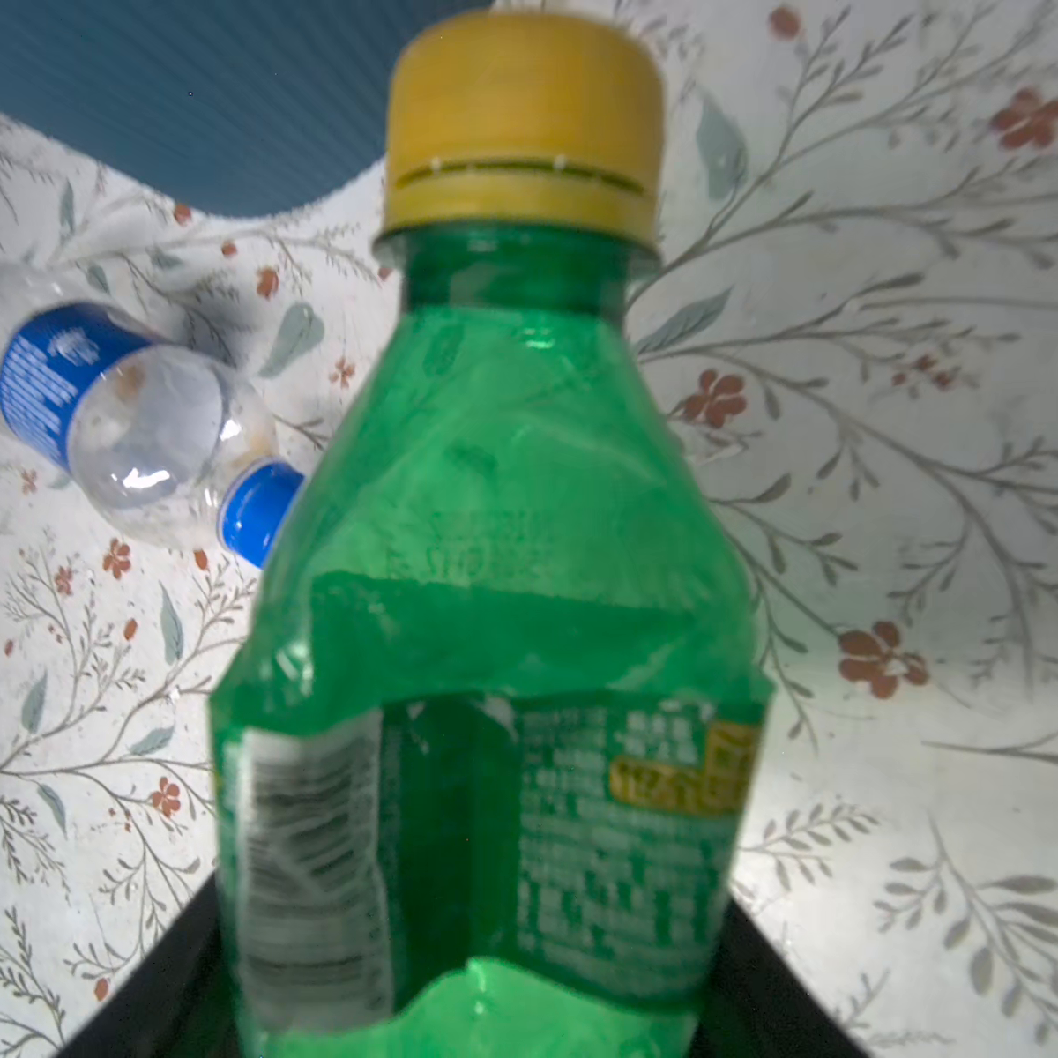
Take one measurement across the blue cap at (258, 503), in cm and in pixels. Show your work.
Physical span ≈ 2.9 cm
Opposite edges: (235, 553), (279, 461)
Span in the image = √((279 - 235)² + (553 - 461)²) = 102 px
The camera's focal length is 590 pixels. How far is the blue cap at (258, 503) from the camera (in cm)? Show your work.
Depth = focal length · physical span / span in the image = 590 · 2.9 / 102 = 16.8 cm
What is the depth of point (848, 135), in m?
0.155
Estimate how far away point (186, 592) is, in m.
0.242
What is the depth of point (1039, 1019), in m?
0.138
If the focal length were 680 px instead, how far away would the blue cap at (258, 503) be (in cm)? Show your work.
Depth = focal length · physical span / span in the image = 680 · 2.9 / 102 = 19.3 cm
